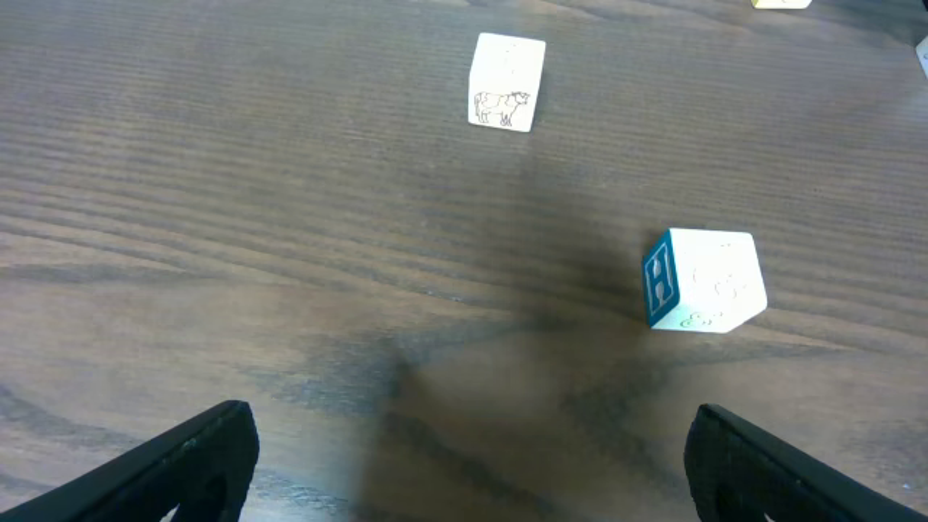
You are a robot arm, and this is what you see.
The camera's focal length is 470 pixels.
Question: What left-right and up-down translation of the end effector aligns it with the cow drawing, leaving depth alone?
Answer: Right: 1.1 cm and up: 4.3 cm

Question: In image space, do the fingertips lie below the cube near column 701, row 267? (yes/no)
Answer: Yes

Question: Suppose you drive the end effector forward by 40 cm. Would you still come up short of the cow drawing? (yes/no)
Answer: No

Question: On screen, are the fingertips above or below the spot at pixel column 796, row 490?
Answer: Above

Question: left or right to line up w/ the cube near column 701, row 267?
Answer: Right

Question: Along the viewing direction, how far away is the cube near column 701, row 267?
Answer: 16.3 cm

